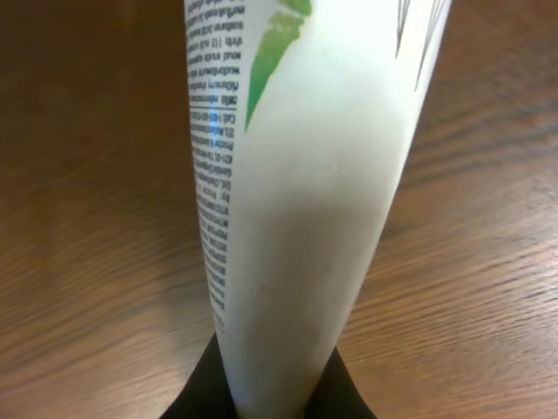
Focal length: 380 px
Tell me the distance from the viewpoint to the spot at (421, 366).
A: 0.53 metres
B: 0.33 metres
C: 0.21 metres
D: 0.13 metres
D
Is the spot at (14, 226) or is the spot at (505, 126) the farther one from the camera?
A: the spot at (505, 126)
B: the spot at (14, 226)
B
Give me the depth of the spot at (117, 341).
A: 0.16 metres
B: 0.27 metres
A
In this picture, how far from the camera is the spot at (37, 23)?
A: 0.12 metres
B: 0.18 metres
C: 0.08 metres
A
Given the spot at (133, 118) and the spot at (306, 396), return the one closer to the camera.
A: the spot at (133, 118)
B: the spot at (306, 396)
B
